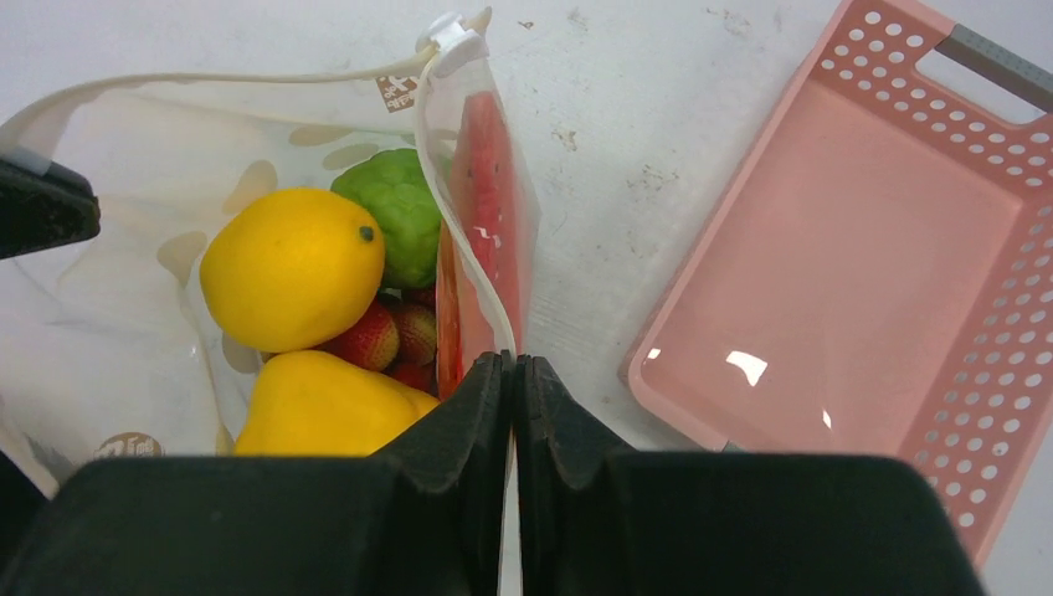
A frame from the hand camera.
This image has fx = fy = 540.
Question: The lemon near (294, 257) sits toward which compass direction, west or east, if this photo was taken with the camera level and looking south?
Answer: East.

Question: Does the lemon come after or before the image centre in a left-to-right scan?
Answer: Before.

